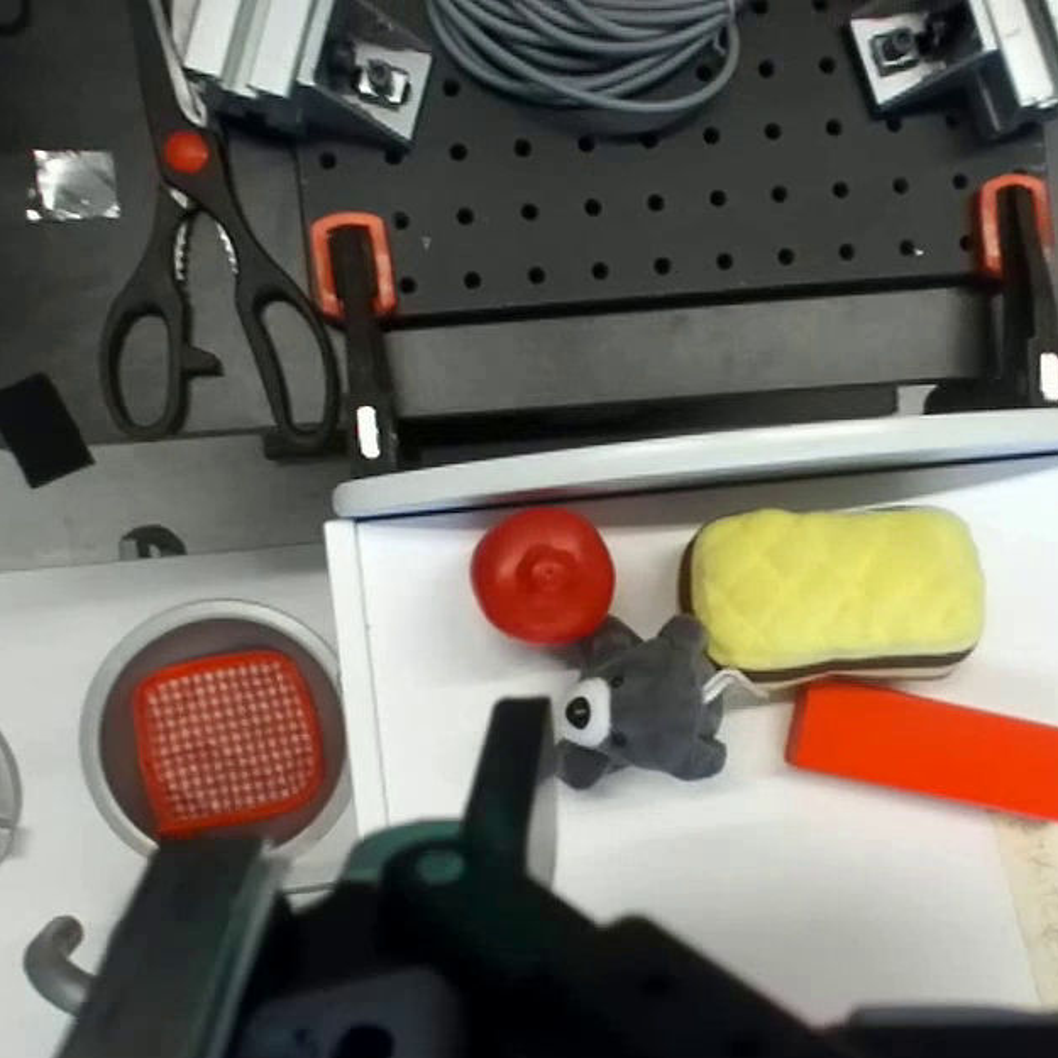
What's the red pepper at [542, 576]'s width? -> 3.9cm
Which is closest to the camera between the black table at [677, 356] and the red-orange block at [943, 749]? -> the red-orange block
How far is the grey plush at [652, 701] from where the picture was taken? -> 33.4cm
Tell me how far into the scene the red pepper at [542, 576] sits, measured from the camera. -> 33.4cm
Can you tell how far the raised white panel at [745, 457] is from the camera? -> 33.6cm
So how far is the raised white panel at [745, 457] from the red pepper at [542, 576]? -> 6.4cm
